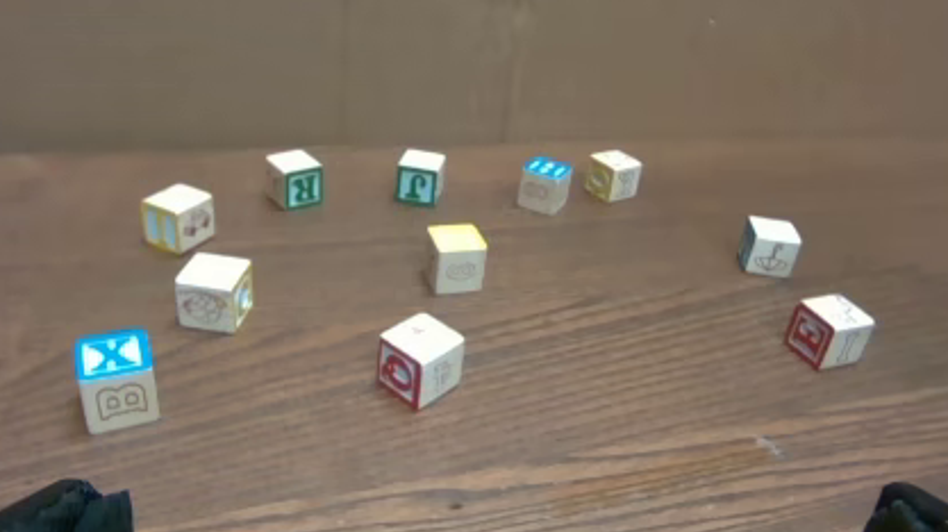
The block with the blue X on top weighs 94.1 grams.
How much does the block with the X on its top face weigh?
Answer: It weighs 94.1 grams.
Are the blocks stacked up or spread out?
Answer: The blocks are spread out separately, with none stacked on another.
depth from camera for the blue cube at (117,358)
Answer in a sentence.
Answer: The distance from the camera to the blue cube at (117,358) is 0.318 m.
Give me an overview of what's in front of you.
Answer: I see a brown wood-grain surface with white toy blocks on it, marked with letters and pictures in blue, green, red and yellow. Behind the surface is a plain tan-brown backdrop. Dark parts of what is likely my gripper show at the two bottom corners.
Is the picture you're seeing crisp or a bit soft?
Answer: The picture is a bit soft, with fine details on the blocks slightly blurred.
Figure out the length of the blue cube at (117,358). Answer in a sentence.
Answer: The overall length of the blue cube at (117,358) works out to 0.042 m.
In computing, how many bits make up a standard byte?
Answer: Eight bits
